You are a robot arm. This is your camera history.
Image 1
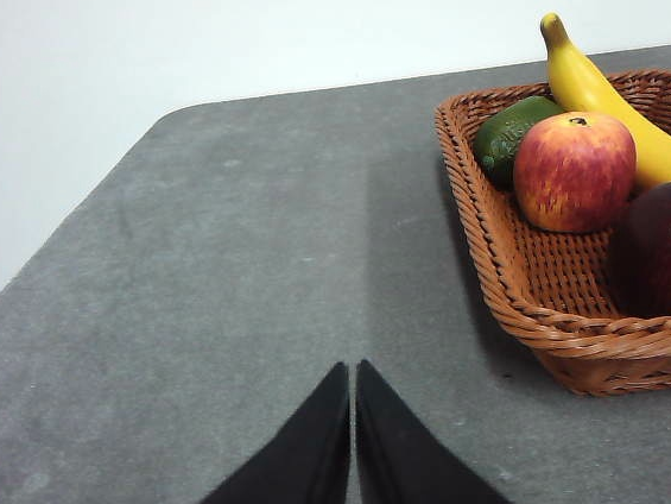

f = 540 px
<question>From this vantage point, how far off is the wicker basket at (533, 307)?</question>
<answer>21.3cm</answer>
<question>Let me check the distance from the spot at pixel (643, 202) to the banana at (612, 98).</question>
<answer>14.7cm</answer>
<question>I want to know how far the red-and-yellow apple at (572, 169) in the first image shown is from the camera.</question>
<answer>30.3cm</answer>
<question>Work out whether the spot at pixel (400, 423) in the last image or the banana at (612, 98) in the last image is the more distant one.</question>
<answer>the banana at (612, 98) in the last image</answer>
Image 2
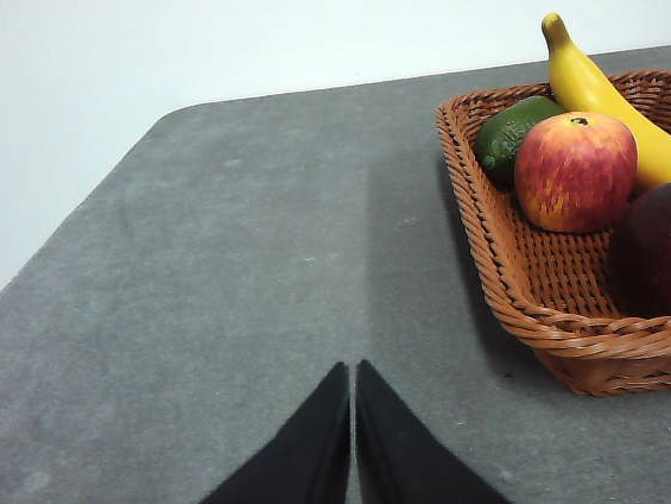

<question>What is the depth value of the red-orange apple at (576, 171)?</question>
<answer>30.3cm</answer>
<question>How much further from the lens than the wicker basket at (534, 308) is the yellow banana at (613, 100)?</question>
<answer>15.2cm</answer>
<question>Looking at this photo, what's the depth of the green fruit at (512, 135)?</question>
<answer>36.8cm</answer>
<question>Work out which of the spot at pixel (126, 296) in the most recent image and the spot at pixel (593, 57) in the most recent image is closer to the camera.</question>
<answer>the spot at pixel (126, 296) in the most recent image</answer>
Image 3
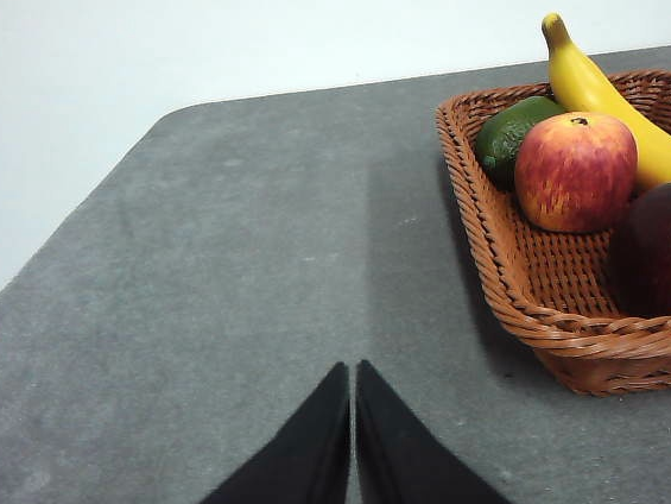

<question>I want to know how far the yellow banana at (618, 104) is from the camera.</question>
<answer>36.0cm</answer>
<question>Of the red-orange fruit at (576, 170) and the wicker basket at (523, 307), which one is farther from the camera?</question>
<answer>the red-orange fruit</answer>
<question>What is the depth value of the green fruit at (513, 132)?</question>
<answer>36.8cm</answer>
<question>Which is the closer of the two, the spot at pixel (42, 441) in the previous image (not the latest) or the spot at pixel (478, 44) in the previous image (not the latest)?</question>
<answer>the spot at pixel (42, 441) in the previous image (not the latest)</answer>
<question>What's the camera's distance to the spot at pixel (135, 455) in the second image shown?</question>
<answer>26.0cm</answer>
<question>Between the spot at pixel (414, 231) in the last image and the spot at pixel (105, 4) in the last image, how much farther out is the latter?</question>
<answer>28.6cm</answer>
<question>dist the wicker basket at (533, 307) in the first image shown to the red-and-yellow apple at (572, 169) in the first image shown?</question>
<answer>12.6cm</answer>
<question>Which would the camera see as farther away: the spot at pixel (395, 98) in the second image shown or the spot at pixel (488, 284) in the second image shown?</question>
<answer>the spot at pixel (395, 98) in the second image shown</answer>
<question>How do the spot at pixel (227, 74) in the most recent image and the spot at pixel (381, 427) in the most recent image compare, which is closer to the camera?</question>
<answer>the spot at pixel (381, 427) in the most recent image</answer>
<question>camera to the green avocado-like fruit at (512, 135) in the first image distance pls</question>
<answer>36.8cm</answer>
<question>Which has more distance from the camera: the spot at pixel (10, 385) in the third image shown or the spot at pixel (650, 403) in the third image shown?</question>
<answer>the spot at pixel (10, 385) in the third image shown</answer>
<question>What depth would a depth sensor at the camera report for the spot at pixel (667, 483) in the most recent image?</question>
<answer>20.9cm</answer>
